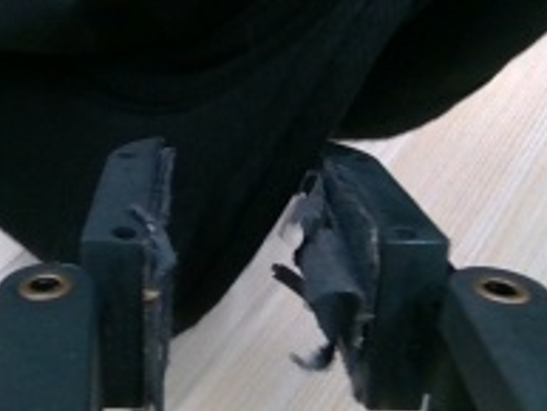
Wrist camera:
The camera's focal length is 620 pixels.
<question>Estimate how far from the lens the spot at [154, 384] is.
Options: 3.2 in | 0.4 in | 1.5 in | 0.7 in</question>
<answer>3.2 in</answer>
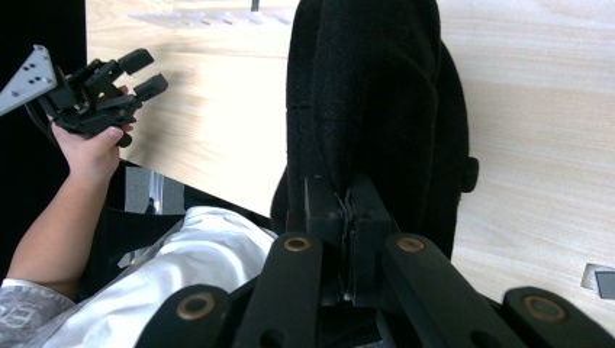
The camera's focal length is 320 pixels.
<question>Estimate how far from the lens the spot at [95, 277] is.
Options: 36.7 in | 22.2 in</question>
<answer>22.2 in</answer>
